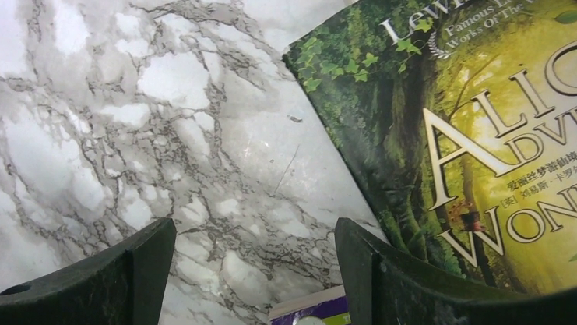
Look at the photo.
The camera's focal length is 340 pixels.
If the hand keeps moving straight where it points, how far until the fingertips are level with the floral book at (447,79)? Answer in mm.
Something like 29 mm.

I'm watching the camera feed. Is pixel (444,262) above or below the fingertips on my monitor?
In the picture, pixel (444,262) is below the fingertips.

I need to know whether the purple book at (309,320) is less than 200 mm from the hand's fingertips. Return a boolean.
True

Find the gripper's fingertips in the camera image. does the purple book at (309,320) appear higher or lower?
The purple book at (309,320) is lower in the camera image.

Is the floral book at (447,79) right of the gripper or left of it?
Right!

